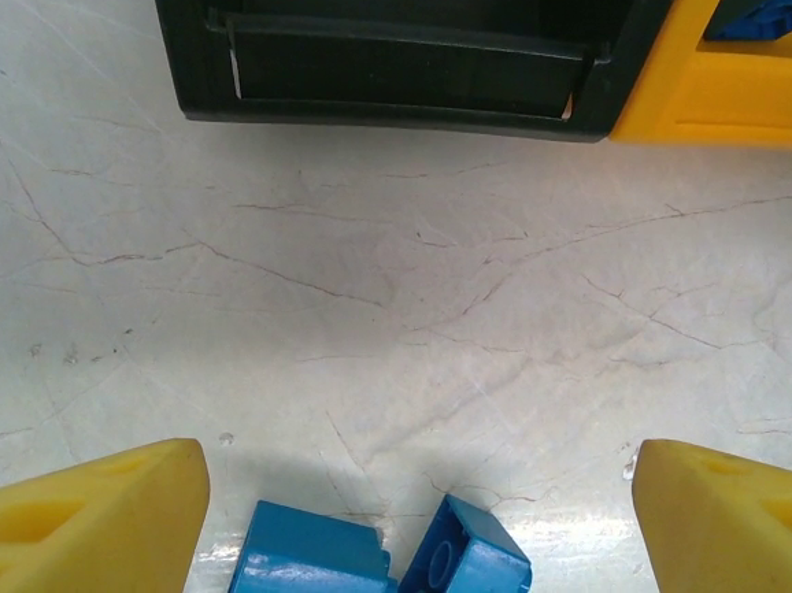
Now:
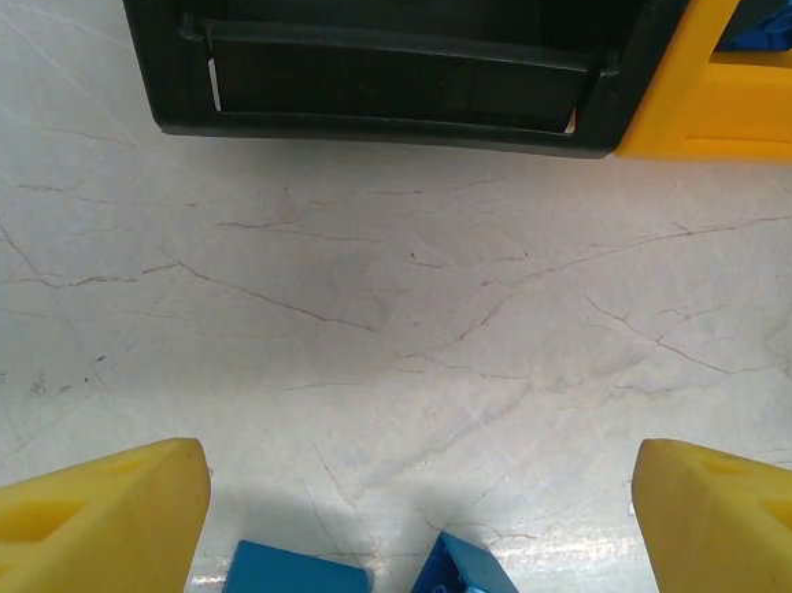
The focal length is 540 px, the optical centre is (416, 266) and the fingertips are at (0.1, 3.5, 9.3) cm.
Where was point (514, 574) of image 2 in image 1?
[515, 533]
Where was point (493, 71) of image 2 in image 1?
[494, 60]
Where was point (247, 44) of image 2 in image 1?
[265, 36]
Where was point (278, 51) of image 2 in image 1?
[295, 42]
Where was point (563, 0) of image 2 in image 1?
out of view
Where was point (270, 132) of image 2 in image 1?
[286, 118]
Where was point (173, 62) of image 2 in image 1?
[198, 53]
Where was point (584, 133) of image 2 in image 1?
[580, 118]
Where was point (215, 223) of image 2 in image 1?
[233, 205]
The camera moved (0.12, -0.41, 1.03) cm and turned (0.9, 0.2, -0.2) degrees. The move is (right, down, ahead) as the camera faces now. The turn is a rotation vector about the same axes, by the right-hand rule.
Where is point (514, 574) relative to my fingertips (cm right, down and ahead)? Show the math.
Match in image 1: (515, 533)
Lens distortion: small
With the camera's turn undone = (515, 533) rotated by (-0.9, -0.2, 0.2) degrees = (513, 544)
Shift in y = 544 - 574 = -30 px
Pixels from centre = 544 - 266 = 278 px
Depth = (focal length * move down - pixels from centre * move ahead) / shift = (540 * (-0.41) - 278 * 1.03) / (-30) = (-221.4 - 286.34) / (-30) = -507.74 / (-30) = 16.9 cm
Right of the camera ~ 3.1 cm
Down from the camera ~ 9.8 cm
From the fingertips = (right, down, depth) - fingertips = (3.1, 9.8, 16.9) - (0.1, 3.5, 9.3) = (3.0, 6.3, 7.6) cm
Would the fingertips close on that exact spot? no
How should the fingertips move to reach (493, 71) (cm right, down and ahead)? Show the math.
Match in image 1: (494, 60)
Lens distortion: small
With the camera's turn undone = (494, 60) rotated by (-0.9, -0.2, 0.2) degrees = (492, 70)
Shift in x = 492 - 493 = -1 px, too small to triangulate
Depth by eye ~ 13.0 cm
Right of the camera = (x - centre x) * depth / focal length = (493 - 416) * 13.0 / 540 = 1.9 cm
Down from the camera = (y - centre y) * depth / focal length = (71 - 266) * 13.0 / 540 = -4.7 cm
From the fingertips = (right, down, depth) - fingertips = (1.9, -4.7, 13.0) - (0.1, 3.5, 9.3) = (1.8, -8.2, 3.7) cm
Would the fingertips close on that exact spot? no
